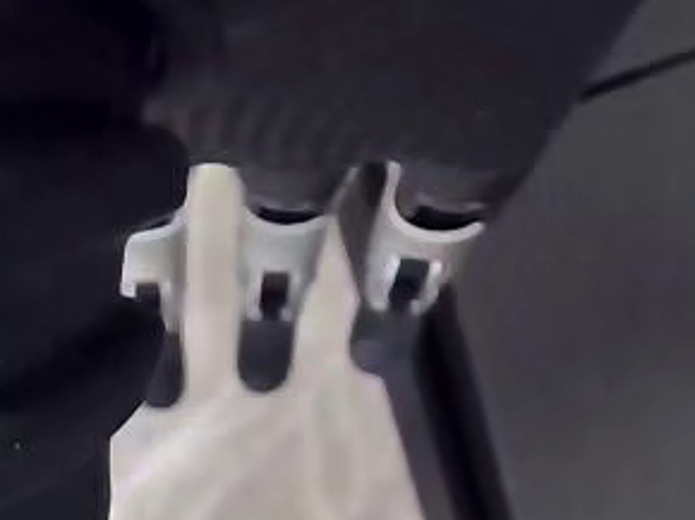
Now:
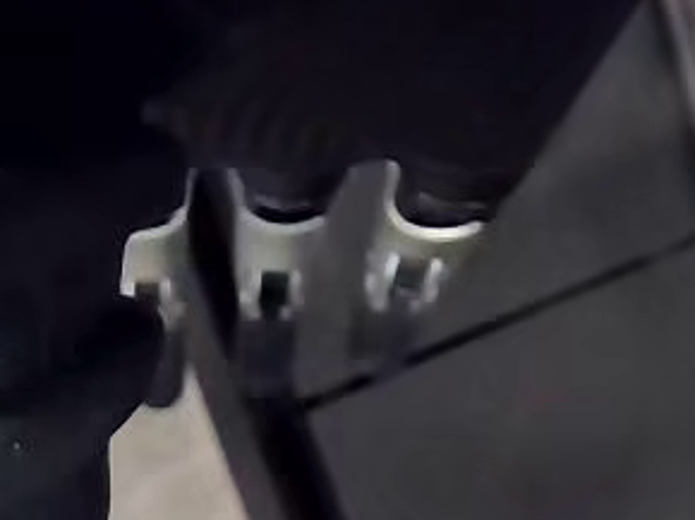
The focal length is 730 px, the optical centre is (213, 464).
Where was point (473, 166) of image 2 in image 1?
on the gripper
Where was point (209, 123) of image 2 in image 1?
on the gripper
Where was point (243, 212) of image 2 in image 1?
on the gripper
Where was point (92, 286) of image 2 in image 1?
on the gripper
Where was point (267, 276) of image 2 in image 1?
on the gripper
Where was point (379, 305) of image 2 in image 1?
on the gripper
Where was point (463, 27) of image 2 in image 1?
on the gripper
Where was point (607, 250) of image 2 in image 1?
out of view
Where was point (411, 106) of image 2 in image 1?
on the gripper
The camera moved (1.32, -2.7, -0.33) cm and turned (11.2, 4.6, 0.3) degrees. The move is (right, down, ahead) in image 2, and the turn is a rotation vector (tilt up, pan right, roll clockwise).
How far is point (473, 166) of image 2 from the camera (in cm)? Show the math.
Match in image 1: it moves with the camera, so can't triangulate
Depth by eye ≈ 9.5 cm
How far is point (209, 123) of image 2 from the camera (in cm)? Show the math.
Match in image 1: it moves with the camera, so can't triangulate
Depth by eye ≈ 7.3 cm
